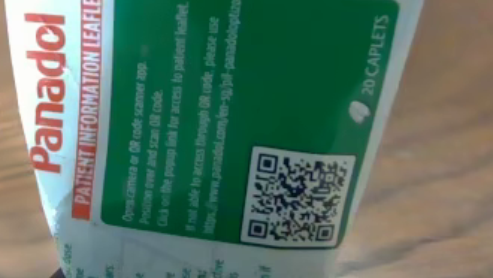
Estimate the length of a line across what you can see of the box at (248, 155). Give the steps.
Actual size: about 4.6 cm
Edges: (29, 154), (374, 157)
Size in pixels = sqrt((374 - 29)^2 + (157 - 154)^2) = 345 px
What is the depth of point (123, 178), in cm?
6.6
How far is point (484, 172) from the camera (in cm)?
19.7
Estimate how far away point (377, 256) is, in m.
0.212
